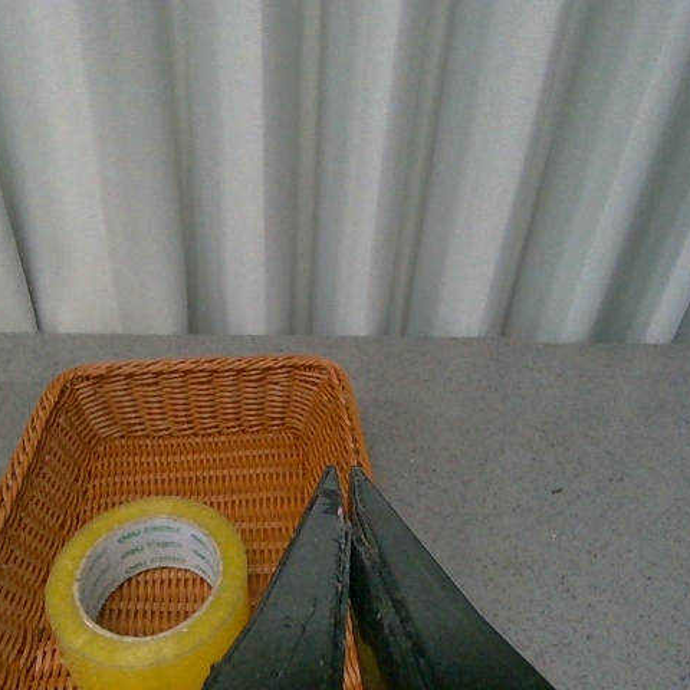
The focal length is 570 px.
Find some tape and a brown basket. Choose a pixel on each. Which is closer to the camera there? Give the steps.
Tape: pixel (147, 532), depth ≈ 35.7 cm
Brown basket: pixel (237, 434), depth ≈ 49.2 cm
Compare the depths: 35.7 < 49.2
Closer to the camera: tape
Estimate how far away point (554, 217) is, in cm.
61.7
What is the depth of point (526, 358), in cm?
62.9
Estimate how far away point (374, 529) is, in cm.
8.0
